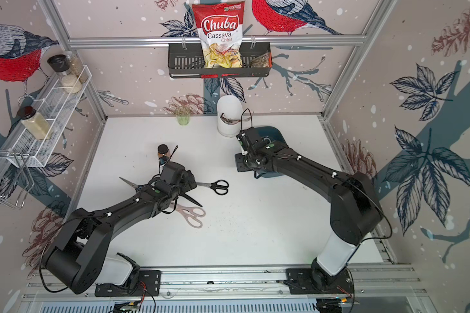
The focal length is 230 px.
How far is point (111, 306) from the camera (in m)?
0.714
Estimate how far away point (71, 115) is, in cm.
79.9
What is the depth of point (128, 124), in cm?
122.5
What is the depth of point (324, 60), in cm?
106.5
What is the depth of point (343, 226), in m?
0.484
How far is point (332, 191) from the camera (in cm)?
48.8
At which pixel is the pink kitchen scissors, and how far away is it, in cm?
(191, 215), 89.4 cm
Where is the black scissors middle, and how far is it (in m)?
(220, 186), 0.965 m
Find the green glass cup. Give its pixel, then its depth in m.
(183, 120), 1.147 m
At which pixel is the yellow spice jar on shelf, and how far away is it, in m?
(36, 124), 0.675 m
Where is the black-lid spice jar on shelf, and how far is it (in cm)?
(70, 83), 84.0 cm
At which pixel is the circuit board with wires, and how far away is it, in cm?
(145, 308), 71.1 cm
